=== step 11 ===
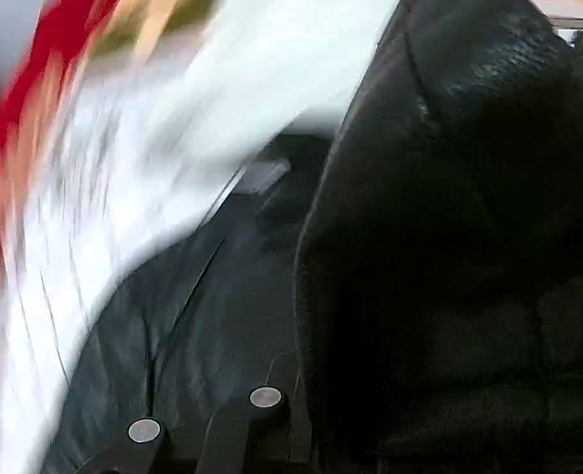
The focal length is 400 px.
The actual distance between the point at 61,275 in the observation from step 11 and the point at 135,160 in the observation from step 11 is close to 129 millimeters.
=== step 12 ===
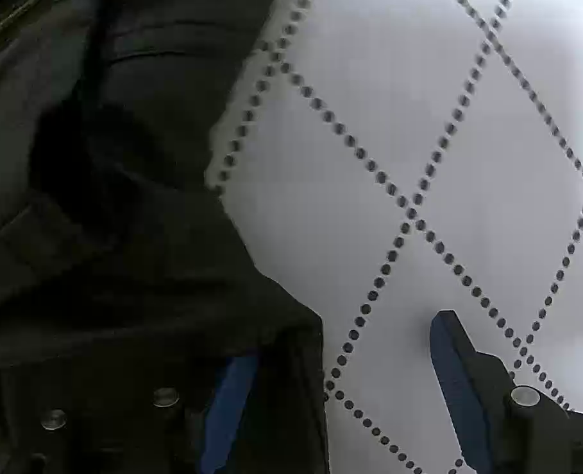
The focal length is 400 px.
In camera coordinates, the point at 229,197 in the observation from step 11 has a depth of 271 millimeters.
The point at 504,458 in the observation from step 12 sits 60 millimeters from the camera.
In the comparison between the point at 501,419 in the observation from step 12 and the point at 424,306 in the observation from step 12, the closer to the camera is the point at 501,419 in the observation from step 12.
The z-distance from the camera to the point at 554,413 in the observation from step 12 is 64 millimeters.
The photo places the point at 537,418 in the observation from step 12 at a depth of 63 millimeters.
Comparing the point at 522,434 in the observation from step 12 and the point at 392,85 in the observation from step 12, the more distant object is the point at 392,85 in the observation from step 12.
